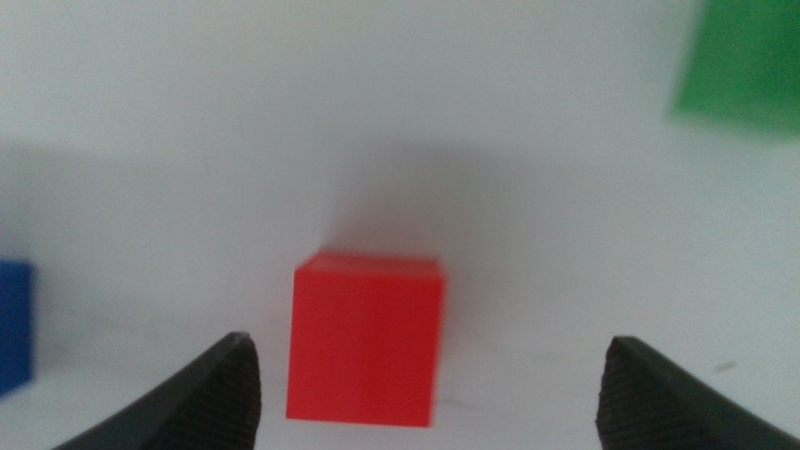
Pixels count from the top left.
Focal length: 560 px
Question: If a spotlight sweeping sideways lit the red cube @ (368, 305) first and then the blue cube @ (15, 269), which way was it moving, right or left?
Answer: left

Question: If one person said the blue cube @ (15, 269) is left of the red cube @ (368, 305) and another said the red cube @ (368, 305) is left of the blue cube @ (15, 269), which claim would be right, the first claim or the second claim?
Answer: the first claim

